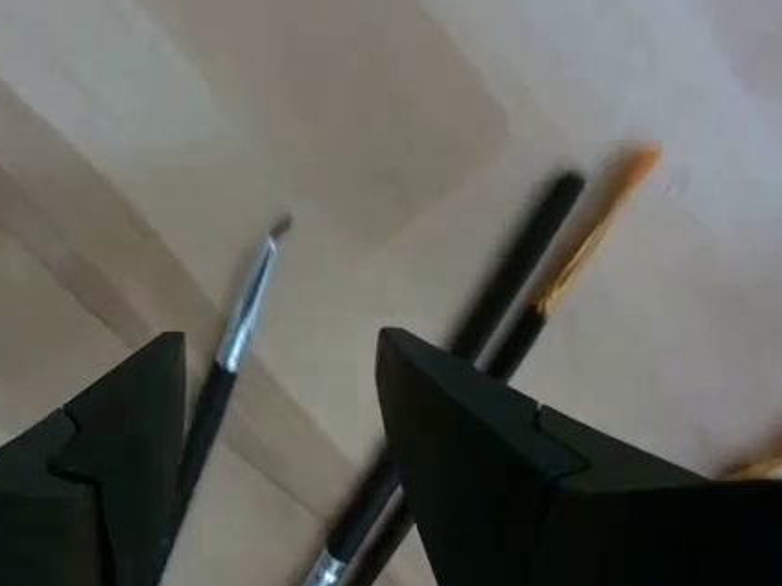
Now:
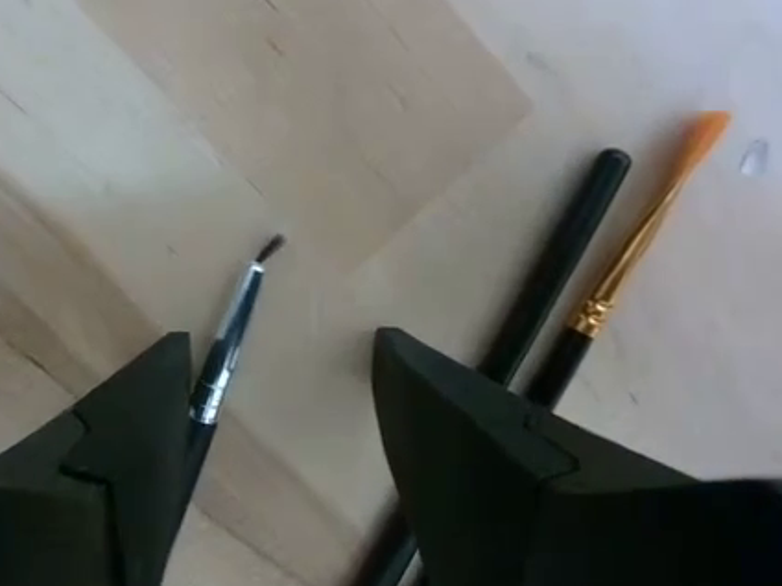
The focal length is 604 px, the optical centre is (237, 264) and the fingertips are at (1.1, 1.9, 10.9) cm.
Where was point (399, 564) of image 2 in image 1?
[384, 491]
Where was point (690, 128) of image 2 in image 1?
[631, 160]
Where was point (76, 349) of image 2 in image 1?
[136, 307]
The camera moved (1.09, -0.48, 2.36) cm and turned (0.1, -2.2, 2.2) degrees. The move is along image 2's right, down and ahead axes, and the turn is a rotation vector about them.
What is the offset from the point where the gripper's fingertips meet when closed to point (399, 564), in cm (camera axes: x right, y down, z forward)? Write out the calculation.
Same point in image 1: (384, 491)
Lens distortion: small
Without the rotation = (384, 491) rotated by (-0.1, 2.2, -2.2) degrees = (418, 488)
Disparity in y = 488 - 564 = -76 px
Pixels from centre = 488 - 264 = 224 px
Depth = (focal length * move down - pixels from centre * move ahead) / disparity = (604 * (-0.48) - 224 * 2.36) / (-76) = (-289.92 - 528.64) / (-76) = -818.56 / (-76) = 10.8 cm
Right of the camera = (x - centre x) * depth / focal length = (399 - 237) * 10.8 / 604 = 2.9 cm
Down from the camera = (y - centre y) * depth / focal length = (564 - 264) * 10.8 / 604 = 5.4 cm
From the fingertips = (right, down, depth) - fingertips = (2.9, 5.4, 10.8) - (1.1, 1.9, 10.9) = (1.8, 3.5, -0.1) cm
Between the fingers? no
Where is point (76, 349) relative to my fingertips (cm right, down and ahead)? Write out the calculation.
Same point in image 1: (136, 307)
Lens distortion: small
Without the rotation = (136, 307) rotated by (-0.1, 2.2, -2.2) degrees = (161, 311)
Disparity in x = 161 - 76 = 85 px
Pixels from centre = 161 - 237 = -76 px
Depth = (focal length * move right - pixels from centre * move ahead) / disparity = (604 * 1.09 - (-76) * 2.36) / 85 = (658.36 - (-179.36)) / 85 = 837.72 / 85 = 9.9 cm
Right of the camera = (x - centre x) * depth / focal length = (76 - 237) * 9.9 / 604 = -2.6 cm
Down from the camera = (y - centre y) * depth / focal length = (349 - 264) * 9.9 / 604 = 1.4 cm
From the fingertips = (right, down, depth) - fingertips = (-2.6, 1.4, 9.9) - (1.1, 1.9, 10.9) = (-3.7, -0.5, -1.0) cm
Between the fingers? maybe
